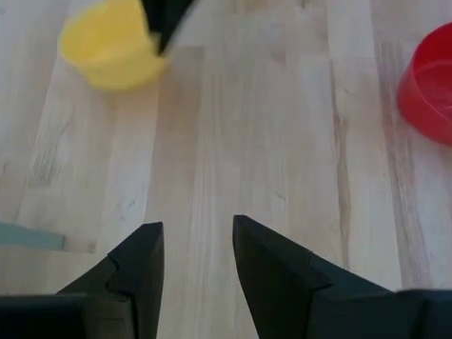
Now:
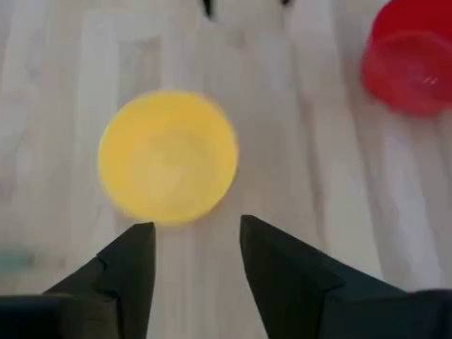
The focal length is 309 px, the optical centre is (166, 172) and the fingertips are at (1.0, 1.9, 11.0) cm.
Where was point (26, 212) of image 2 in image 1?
[63, 197]
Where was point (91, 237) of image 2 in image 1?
[121, 226]
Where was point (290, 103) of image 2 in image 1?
[324, 118]
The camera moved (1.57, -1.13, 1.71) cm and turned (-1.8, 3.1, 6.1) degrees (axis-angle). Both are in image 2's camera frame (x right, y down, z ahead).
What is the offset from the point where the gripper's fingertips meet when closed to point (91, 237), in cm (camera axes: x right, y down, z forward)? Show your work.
Match in image 1: (121, 226)
Lens distortion: small
Corrected for the turn = (121, 226) rotated by (1.8, -3.1, -6.1) degrees = (110, 222)
Parallax in x = 110 − 91 = 19 px
Pixels from centre = 110 − 166 = -56 px
Depth = (focal length × move right − pixels from centre × move ahead) ÷ parallax = (309 × 1.57 − (-56) × 1.71) ÷ 19 = (485.13 − (-95.76)) ÷ 19 = 580.89 ÷ 19 = 30.6 cm
Right of the camera = (x − centre x) × depth ÷ focal length = (91 − 166) × 30.6 ÷ 309 = -7.4 cm
Down from the camera = (y − centre y) × depth ÷ focal length = (237 − 172) × 30.6 ÷ 309 = 6.4 cm
From the fingertips = (right, down, depth) − fingertips = (-7.4, 6.4, 30.6) − (1.0, 1.9, 11.0) = (-8.4, 4.5, 19.6) cm
Would the fingertips close on that exact spot? no
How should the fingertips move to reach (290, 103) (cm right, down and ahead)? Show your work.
Match in image 1: (324, 118)
Lens distortion: small
Corrected for the turn = (324, 118) rotated by (1.8, -3.1, -6.1) degrees = (298, 94)
Parallax in y = 94 − 103 = -9 px, too small to triangulate
Depth by eye ≈ 30.9 cm
Right of the camera = (x − centre x) × depth ÷ focal length = (290 − 166) × 30.9 ÷ 309 = 12.4 cm
Down from the camera = (y − centre y) × depth ÷ focal length = (103 − 172) × 30.9 ÷ 309 = -6.9 cm
From the fingertips = (right, down, depth) − fingertips = (12.4, -6.9, 30.9) − (1.0, 1.9, 11.0) = (11.4, -8.8, 19.9) cm
Would the fingertips close on that exact spot? no
